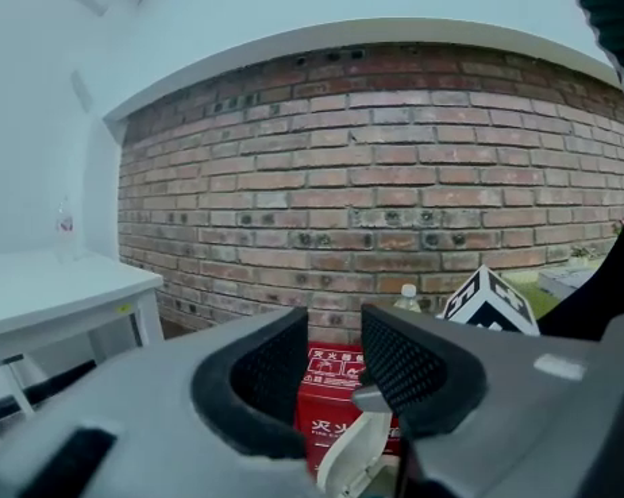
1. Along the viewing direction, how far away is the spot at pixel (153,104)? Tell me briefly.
It's 69.0 cm away.
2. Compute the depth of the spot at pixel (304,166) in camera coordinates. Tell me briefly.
It's roughly 54.3 cm from the lens.
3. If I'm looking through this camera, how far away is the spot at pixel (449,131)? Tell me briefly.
Maybe 41.7 cm.
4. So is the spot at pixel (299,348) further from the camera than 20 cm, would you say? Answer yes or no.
no
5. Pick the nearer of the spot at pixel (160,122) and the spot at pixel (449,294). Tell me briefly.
The closer one is the spot at pixel (449,294).
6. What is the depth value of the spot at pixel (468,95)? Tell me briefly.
Maybe 37.5 cm.
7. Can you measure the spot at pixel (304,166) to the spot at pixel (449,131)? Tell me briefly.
That's roughly 42.0 cm.
